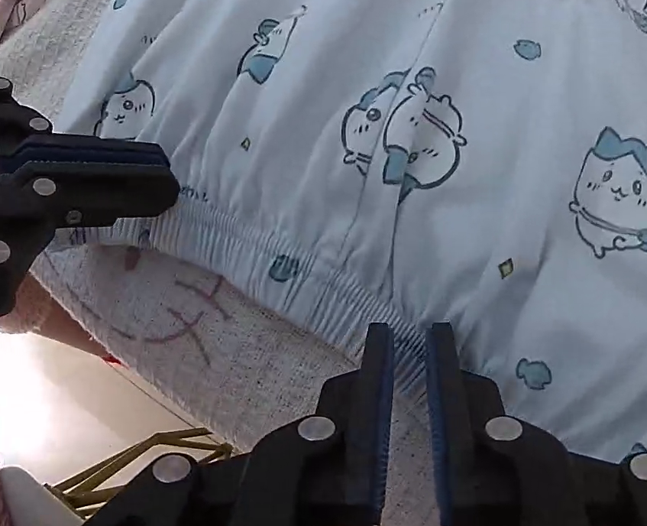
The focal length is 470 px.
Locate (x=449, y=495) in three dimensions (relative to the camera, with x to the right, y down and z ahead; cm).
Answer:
(1.8, 3.7, 6.5)

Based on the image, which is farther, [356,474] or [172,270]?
[172,270]

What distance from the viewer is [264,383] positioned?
0.443 ft

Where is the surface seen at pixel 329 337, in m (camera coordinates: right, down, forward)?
(0.001, 0.020, 0.126)

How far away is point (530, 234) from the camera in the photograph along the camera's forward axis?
11.2cm

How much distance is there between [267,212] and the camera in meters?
0.133

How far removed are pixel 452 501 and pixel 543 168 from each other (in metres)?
0.087

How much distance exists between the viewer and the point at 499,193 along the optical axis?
0.114 m

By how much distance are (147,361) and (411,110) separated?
0.116 meters

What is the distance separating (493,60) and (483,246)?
2.12 inches

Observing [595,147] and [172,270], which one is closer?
[595,147]

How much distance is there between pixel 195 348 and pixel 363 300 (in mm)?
58

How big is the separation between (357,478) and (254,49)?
0.129 metres

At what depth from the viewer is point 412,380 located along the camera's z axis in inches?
4.76

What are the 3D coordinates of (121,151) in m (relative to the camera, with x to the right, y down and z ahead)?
(-0.064, -0.032, 0.133)

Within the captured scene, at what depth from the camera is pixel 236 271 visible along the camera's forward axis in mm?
135

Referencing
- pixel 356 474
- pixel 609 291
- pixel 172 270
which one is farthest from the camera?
pixel 172 270

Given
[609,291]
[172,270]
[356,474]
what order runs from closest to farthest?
[356,474], [609,291], [172,270]

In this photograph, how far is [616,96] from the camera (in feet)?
0.352

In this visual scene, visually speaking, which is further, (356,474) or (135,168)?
(135,168)

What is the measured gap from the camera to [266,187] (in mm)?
133

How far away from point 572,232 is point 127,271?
14.3 cm

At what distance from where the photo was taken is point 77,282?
0.165 m
